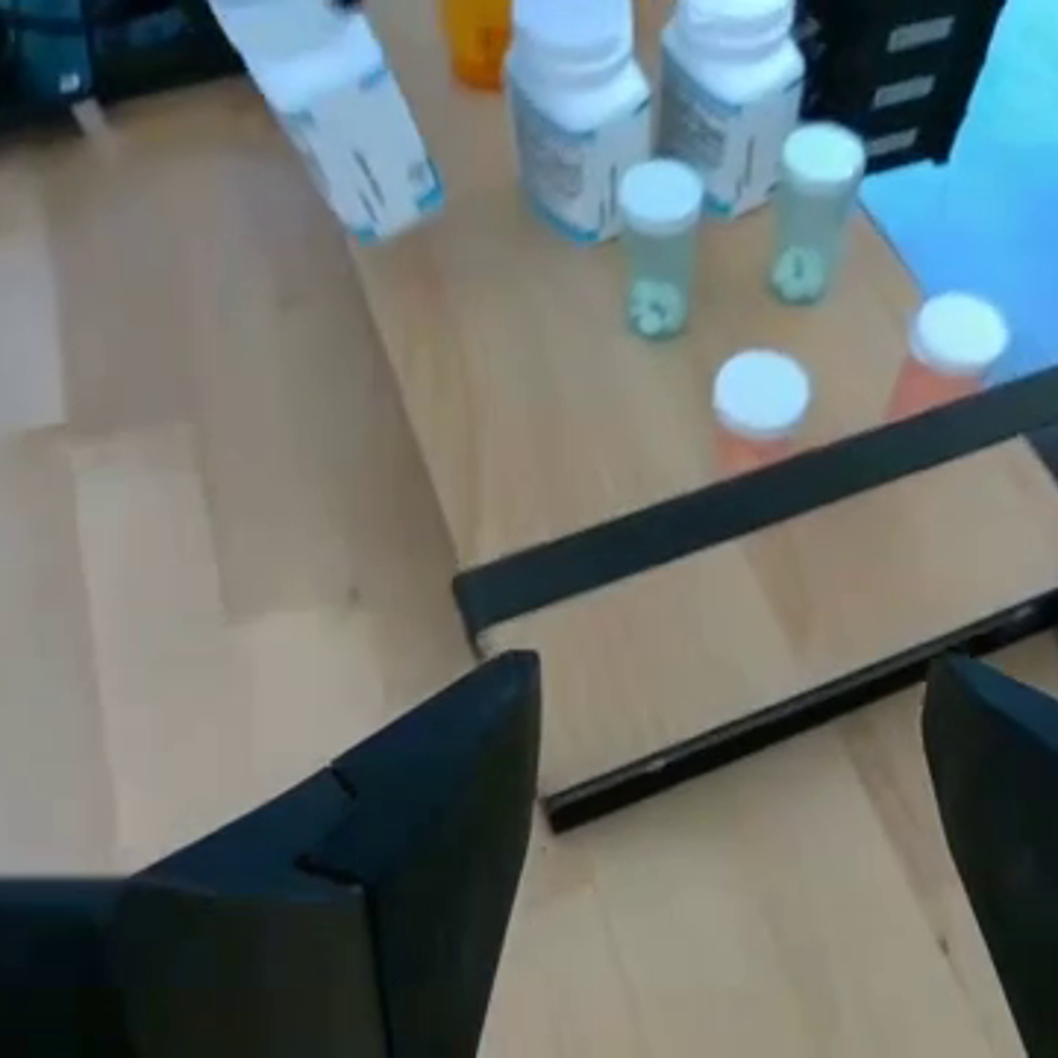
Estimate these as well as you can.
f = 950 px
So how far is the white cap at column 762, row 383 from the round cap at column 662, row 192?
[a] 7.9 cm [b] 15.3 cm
a
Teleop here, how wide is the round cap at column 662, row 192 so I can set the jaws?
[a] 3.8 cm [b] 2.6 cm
b
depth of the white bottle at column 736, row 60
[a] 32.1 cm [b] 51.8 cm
a
